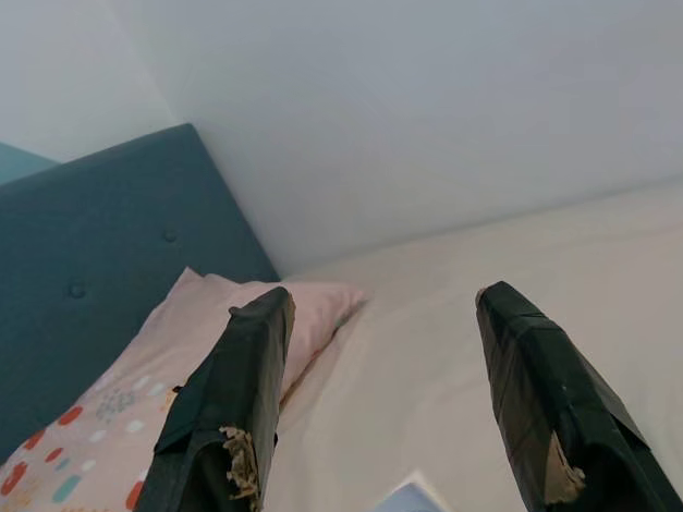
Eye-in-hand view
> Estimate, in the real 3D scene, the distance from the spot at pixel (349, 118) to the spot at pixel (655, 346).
63.7 cm
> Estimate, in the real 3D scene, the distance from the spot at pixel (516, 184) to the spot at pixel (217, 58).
66.5 cm
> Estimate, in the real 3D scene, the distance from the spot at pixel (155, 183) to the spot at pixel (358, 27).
52.4 cm
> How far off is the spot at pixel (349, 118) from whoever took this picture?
86.4 cm
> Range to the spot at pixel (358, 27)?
78.5 cm
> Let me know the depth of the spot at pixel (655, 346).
42.8 cm
